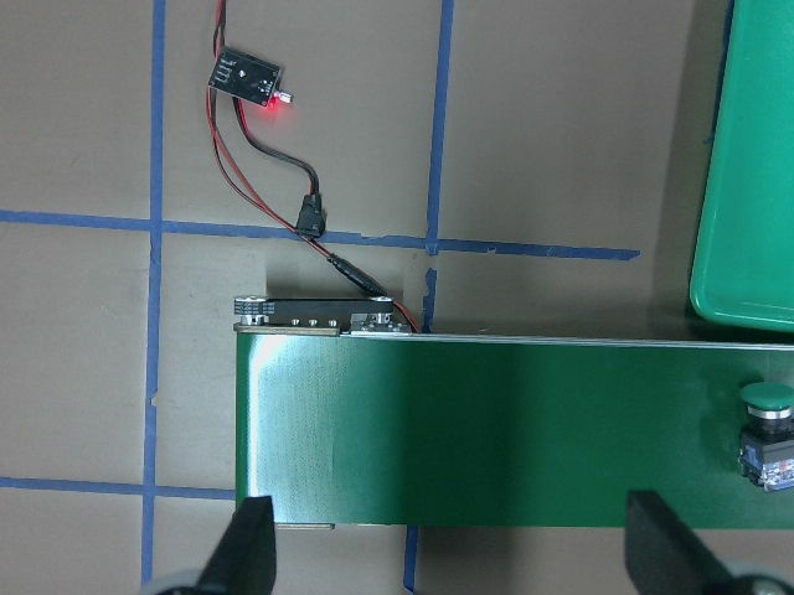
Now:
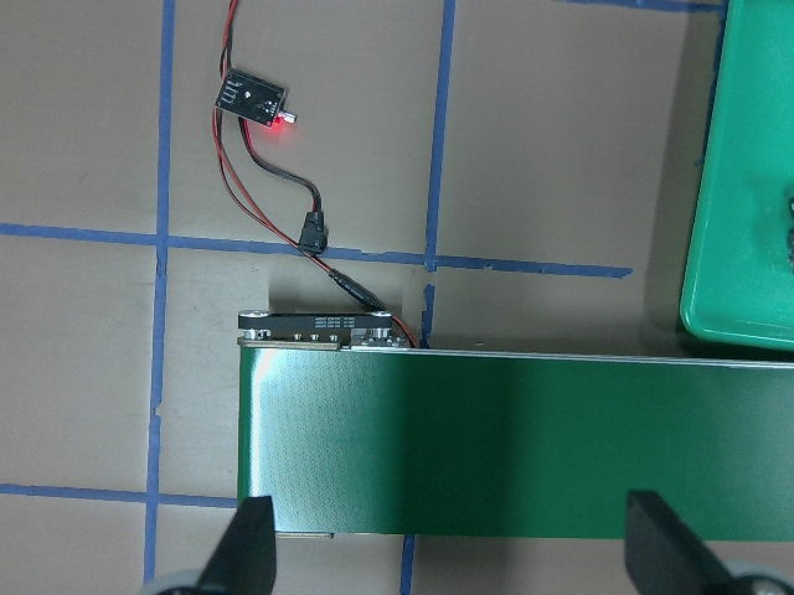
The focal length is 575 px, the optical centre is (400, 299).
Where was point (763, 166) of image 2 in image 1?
[775, 144]
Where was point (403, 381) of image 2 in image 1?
[404, 367]
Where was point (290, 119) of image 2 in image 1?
[287, 99]
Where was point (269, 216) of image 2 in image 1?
[266, 199]
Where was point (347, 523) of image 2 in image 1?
[348, 514]
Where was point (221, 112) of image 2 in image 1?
[215, 92]
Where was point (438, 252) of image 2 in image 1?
[440, 235]
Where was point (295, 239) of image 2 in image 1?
[293, 223]
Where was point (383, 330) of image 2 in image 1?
[384, 315]
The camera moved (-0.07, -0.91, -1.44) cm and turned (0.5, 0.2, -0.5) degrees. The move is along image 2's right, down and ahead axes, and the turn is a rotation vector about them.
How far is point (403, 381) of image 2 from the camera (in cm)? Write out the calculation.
Same point in image 1: (404, 367)
Lens distortion: small
Without the rotation = (404, 367) rotated by (-0.5, -0.2, 0.5) degrees = (401, 372)
Shift in y = 372 - 381 = -9 px, too small to triangulate
Depth by eye ~ 45.5 cm
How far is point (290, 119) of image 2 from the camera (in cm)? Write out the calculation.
Same point in image 1: (287, 99)
Lens distortion: small
Without the rotation = (287, 99) rotated by (-0.5, -0.2, 0.5) degrees = (287, 103)
Shift in y = 103 - 119 = -16 px
Pixels from centre = 103 - 299 = -196 px
Depth = (focal length * move down - pixels from centre * move ahead) / shift = (575 * (-0.91) - (-196) * (-1.44)) / (-16) = (-523.25 - 282.24) / (-16) = -805.49 / (-16) = 50.3 cm
